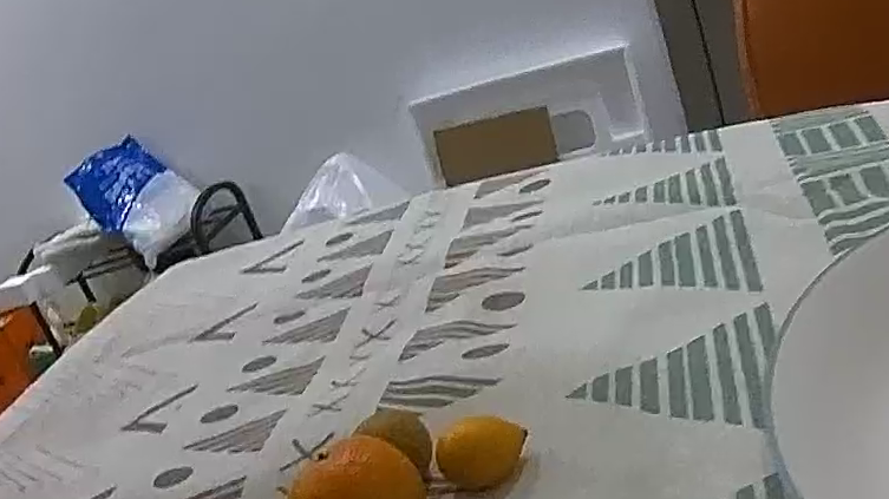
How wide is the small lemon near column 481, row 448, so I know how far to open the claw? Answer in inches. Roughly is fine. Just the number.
1
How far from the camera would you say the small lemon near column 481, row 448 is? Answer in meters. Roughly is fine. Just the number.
0.28
